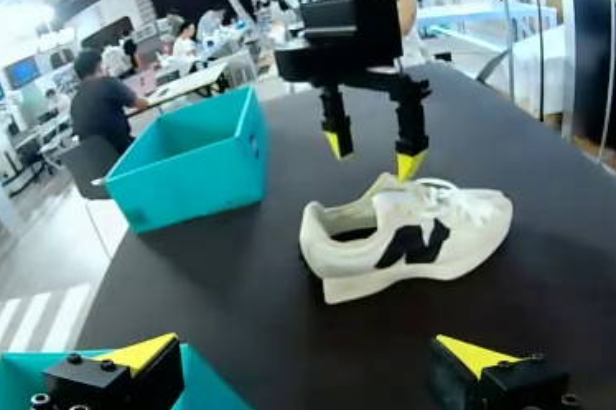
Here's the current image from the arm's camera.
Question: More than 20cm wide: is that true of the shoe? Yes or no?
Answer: No.

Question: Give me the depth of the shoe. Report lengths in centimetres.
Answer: Approx. 39.2cm.

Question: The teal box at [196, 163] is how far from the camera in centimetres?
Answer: Approx. 60.7cm.

